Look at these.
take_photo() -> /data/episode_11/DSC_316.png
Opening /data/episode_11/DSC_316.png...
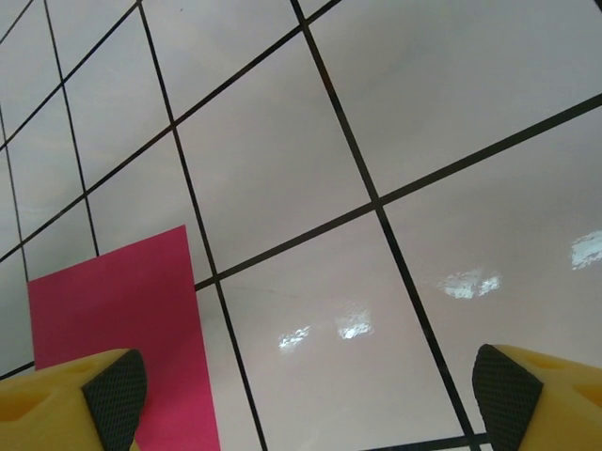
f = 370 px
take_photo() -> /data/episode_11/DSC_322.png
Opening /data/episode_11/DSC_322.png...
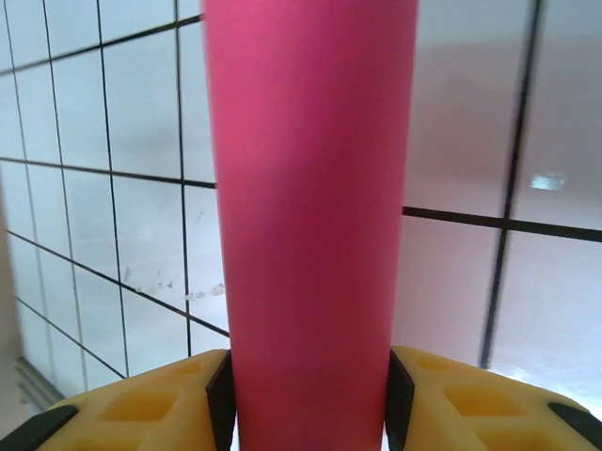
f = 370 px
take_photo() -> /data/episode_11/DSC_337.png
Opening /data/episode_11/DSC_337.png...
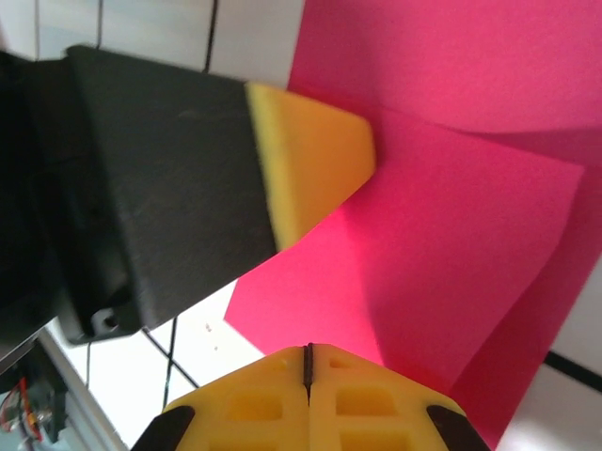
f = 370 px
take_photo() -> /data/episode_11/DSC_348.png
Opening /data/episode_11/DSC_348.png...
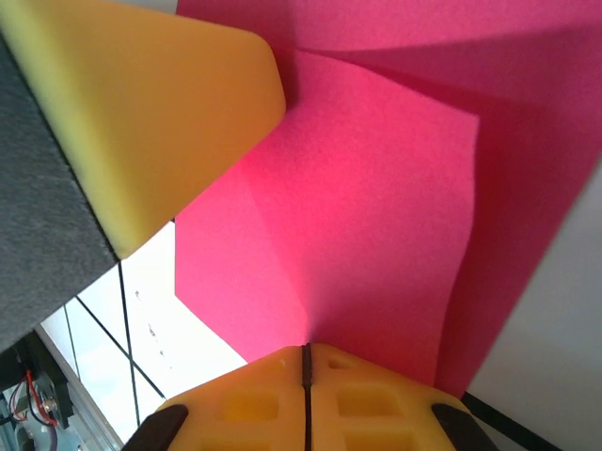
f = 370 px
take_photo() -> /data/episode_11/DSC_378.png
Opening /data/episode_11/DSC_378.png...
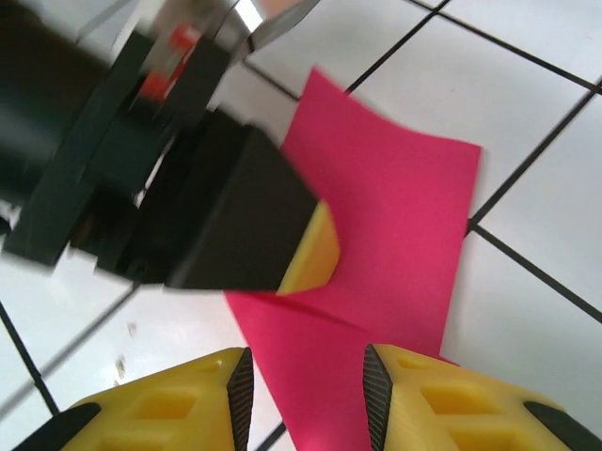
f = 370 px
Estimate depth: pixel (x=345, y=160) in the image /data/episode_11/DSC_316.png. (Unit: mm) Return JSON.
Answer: {"value_mm": 173}
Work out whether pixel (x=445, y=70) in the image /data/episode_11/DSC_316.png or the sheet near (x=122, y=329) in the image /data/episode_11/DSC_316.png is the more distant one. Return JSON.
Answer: {"value": "sheet near (x=122, y=329) in the image /data/episode_11/DSC_316.png"}
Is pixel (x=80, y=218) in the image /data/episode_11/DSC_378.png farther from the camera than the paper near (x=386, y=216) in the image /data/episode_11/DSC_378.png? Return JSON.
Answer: {"value": false}
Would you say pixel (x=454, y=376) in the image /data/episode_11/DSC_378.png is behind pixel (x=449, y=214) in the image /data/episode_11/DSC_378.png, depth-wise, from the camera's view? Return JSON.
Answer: {"value": false}
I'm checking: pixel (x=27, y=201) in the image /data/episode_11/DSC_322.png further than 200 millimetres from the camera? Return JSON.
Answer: {"value": true}
